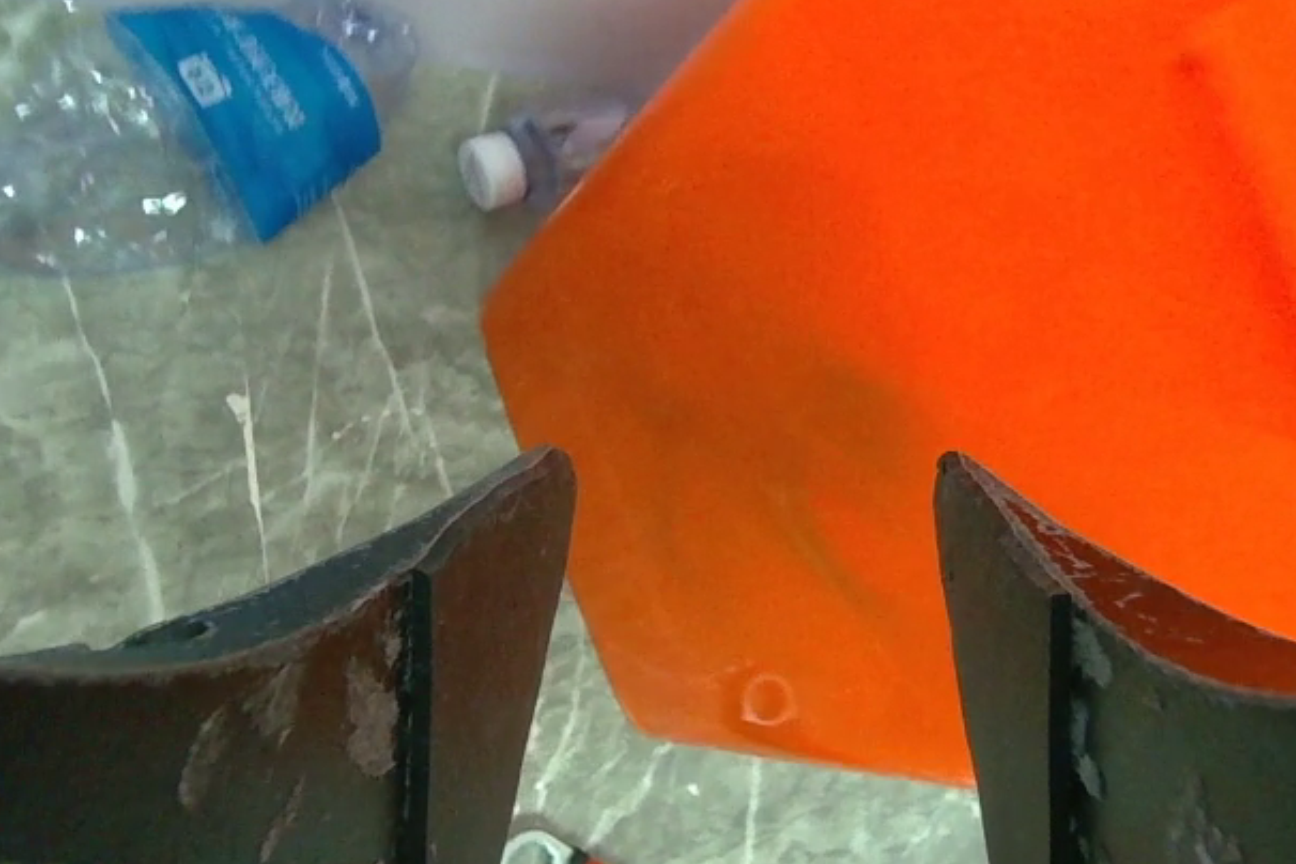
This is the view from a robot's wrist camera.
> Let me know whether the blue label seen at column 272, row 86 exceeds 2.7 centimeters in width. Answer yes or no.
Yes.
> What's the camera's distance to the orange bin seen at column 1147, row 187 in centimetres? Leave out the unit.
17.1
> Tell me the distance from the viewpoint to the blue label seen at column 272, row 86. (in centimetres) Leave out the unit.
34.6
